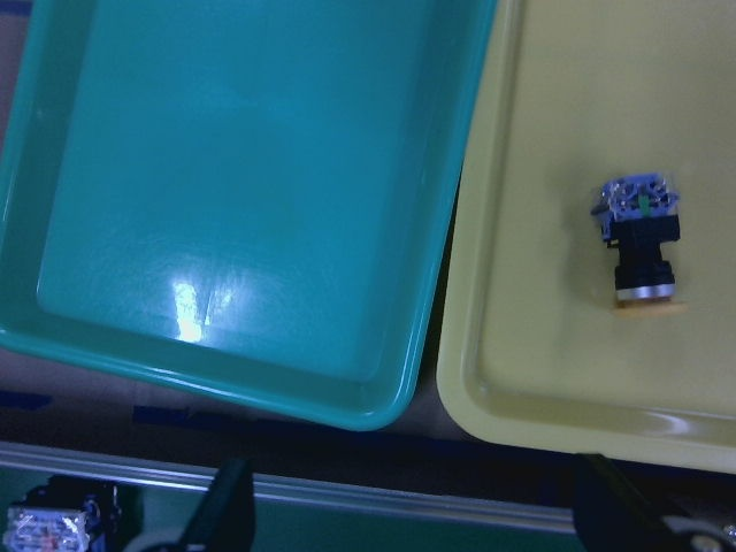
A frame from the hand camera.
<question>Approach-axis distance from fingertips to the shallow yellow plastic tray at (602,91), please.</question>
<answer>16.2 centimetres.</answer>
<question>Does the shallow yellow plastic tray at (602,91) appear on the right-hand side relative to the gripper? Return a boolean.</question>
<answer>True</answer>
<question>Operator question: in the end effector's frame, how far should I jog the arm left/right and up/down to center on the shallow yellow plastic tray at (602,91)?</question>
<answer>Right: 12.0 centimetres and up: 14.6 centimetres.</answer>
